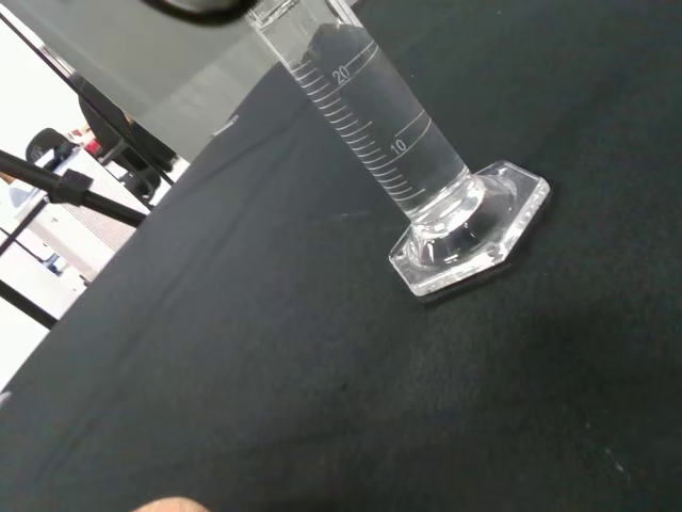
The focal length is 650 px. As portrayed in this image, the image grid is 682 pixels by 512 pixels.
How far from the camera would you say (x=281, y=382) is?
9.57 inches

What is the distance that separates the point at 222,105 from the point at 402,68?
171.8cm

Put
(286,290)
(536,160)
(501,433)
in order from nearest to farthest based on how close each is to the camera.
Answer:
(501,433)
(536,160)
(286,290)

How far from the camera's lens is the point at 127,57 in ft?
6.566

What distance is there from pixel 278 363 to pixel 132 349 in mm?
174

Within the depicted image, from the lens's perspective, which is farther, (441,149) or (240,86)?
(240,86)

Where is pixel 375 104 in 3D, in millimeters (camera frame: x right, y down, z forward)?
(10, -46, 197)

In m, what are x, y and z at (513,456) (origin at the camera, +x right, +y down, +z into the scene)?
(0.038, 0.045, 0.148)

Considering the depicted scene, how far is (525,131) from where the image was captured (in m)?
0.260

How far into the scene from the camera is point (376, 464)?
17.6cm

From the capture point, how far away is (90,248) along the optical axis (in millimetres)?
2675

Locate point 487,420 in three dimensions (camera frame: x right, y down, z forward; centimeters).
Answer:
(3.5, 4.0, 16.1)

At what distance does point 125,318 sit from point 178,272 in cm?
5.0

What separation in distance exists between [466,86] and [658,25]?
106mm

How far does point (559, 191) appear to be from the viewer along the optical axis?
0.699 feet

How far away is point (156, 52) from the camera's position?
197.5cm

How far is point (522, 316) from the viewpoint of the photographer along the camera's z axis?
0.592 feet

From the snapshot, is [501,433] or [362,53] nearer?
[501,433]

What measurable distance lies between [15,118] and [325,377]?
5.274m

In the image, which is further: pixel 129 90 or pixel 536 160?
pixel 129 90

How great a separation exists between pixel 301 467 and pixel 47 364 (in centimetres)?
38.1

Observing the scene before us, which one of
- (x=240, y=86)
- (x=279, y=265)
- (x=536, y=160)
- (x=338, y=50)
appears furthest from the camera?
(x=240, y=86)

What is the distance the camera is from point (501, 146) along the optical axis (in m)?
0.264
